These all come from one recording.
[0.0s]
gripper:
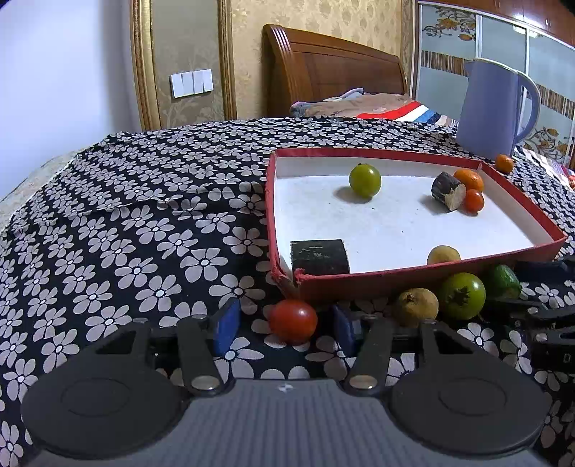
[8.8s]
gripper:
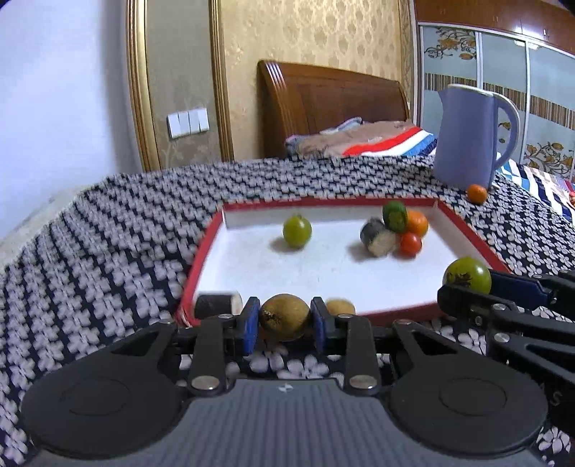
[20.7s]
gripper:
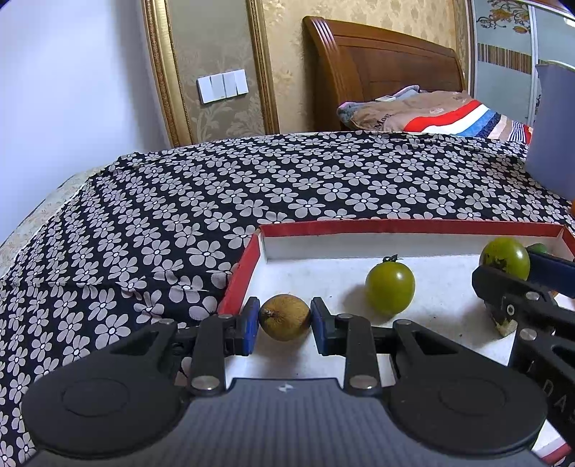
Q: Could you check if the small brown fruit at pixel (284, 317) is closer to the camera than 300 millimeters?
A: yes
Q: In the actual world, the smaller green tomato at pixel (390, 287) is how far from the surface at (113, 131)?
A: 900 millimeters
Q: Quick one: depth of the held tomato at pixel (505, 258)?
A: 108 millimeters
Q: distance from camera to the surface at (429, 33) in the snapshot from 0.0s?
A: 2332 millimeters
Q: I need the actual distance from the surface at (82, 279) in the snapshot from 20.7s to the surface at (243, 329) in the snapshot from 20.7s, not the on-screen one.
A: 236 millimeters
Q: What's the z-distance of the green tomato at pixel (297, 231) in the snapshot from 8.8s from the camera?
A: 308 millimeters
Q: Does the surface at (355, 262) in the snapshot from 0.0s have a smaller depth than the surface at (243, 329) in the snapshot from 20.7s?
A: no
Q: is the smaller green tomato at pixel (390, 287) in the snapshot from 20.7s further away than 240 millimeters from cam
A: no
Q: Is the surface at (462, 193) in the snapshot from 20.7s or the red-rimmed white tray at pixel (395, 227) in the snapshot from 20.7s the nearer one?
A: the red-rimmed white tray at pixel (395, 227) in the snapshot from 20.7s
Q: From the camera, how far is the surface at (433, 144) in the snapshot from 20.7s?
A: 407 millimeters
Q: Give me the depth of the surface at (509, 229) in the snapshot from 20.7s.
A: 179 millimeters
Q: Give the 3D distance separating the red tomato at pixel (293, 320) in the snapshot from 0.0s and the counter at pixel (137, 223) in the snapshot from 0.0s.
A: 199 millimeters
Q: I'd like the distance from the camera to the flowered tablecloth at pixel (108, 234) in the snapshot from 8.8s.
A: 381 millimeters
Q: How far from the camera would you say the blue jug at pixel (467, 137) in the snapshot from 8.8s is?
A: 446 millimeters
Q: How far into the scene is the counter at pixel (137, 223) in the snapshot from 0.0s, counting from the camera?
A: 248 millimeters
